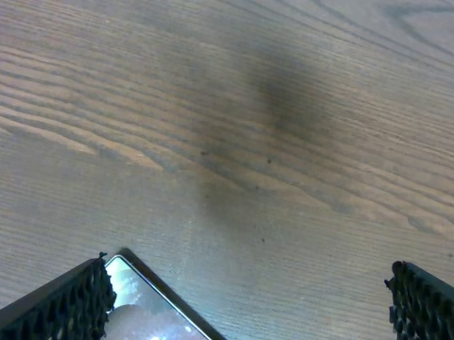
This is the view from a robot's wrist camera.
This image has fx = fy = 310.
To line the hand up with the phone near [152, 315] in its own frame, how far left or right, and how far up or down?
0.086 m left, then 0.144 m down

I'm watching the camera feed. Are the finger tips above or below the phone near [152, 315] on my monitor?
above

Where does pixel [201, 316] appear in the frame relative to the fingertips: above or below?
below

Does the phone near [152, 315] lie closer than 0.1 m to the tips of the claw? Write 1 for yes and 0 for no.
0

